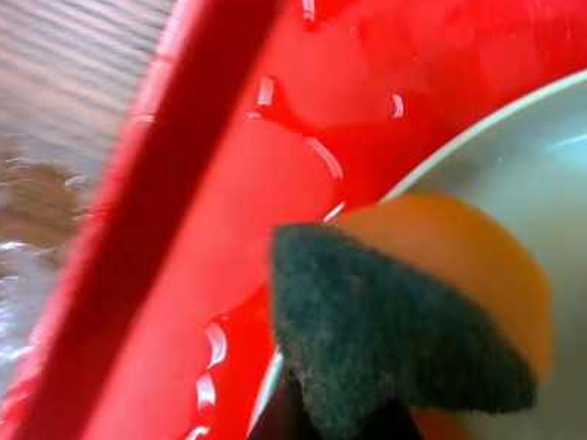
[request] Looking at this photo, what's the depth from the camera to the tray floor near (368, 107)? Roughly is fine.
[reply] Approximately 10cm
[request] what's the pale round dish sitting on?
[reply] the red tray
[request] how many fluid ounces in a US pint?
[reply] There are 16 US fluid ounces in a US pint.
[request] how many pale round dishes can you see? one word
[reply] One
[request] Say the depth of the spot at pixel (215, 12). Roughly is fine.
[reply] Approximately 9cm
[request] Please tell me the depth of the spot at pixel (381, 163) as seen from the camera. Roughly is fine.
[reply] Approximately 10cm
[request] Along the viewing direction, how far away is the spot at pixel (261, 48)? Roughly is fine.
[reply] Approximately 10cm
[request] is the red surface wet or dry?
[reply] wet, with droplets
